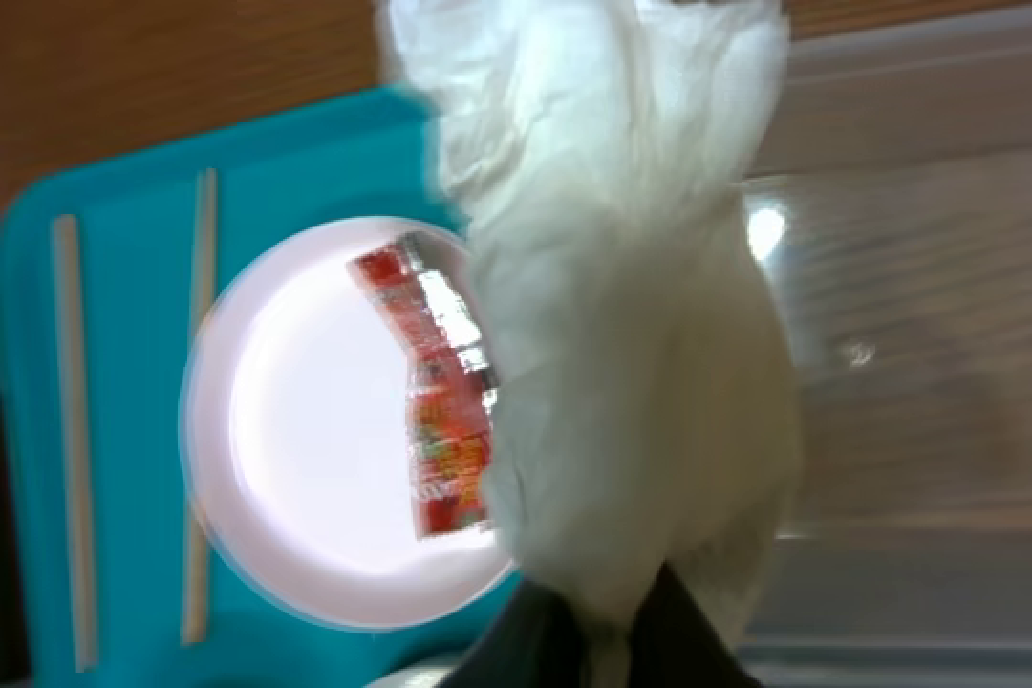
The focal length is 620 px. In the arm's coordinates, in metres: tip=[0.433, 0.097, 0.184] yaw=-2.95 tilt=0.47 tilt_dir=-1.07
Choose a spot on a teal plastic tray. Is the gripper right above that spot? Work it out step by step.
Teal plastic tray: pixel (322, 163)
Where the gripper would land: (664, 427)
Offset right in the picture ≈ -0.175 m
Offset up in the picture ≈ 0.130 m
Picture right, in the arm's axes = (cos(yaw), sin(yaw)) = (cos(-2.95), sin(-2.95)) = (-0.982, -0.190)
Picture up, in the arm's axes = (-sin(yaw), cos(yaw)) = (0.190, -0.982)
Move = offset right × picture right + offset up × picture up = -0.175 × (-0.982, -0.190) + 0.130 × (0.190, -0.982) = (0.197, -0.094) m
Target = tip + move = (0.433, 0.097) + (0.197, -0.094) = (0.630, 0.003) m
Length of the move = √(0.197² + (-0.094)²) = 0.218 m
Lined up (within 0.02 m)? 0.218 ≥ 0.02, so no
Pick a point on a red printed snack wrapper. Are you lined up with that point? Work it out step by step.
Red printed snack wrapper: pixel (409, 293)
Where the gripper would land: (664, 427)
Offset right in the picture ≈ -0.113 m
Offset up in the picture ≈ 0.061 m
Picture right, in the arm's axes = (cos(yaw), sin(yaw)) = (cos(-2.95), sin(-2.95)) = (-0.982, -0.190)
Picture up, in the arm's axes = (-sin(yaw), cos(yaw)) = (0.190, -0.982)
Move = offset right × picture right + offset up × picture up = -0.113 × (-0.982, -0.190) + 0.061 × (0.190, -0.982) = (0.123, -0.038) m
Target = tip + move = (0.433, 0.097) + (0.123, -0.038) = (0.556, 0.059) m
Length of the move = √(0.123² + (-0.038)²) = 0.129 m
Lined up (within 0.02 m)? 0.129 ≥ 0.02, so no
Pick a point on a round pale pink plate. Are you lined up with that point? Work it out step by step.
Round pale pink plate: pixel (295, 432)
Where the gripper would land: (664, 427)
Offset right in the picture ≈ -0.180 m
Offset up in the picture ≈ -0.006 m
Picture right, in the arm's axes = (cos(yaw), sin(yaw)) = (cos(-2.95), sin(-2.95)) = (-0.982, -0.190)
Picture up, in the arm's axes = (-sin(yaw), cos(yaw)) = (0.190, -0.982)
Move = offset right × picture right + offset up × picture up = -0.180 × (-0.982, -0.190) + (-0.006) × (0.190, -0.982) = (0.176, 0.040) m
Target = tip + move = (0.433, 0.097) + (0.176, 0.040) = (0.609, 0.137) m
Length of the move = √(0.176² + 0.040²) = 0.180 m
Lined up (within 0.02 m)? 0.180 ≥ 0.02, so no
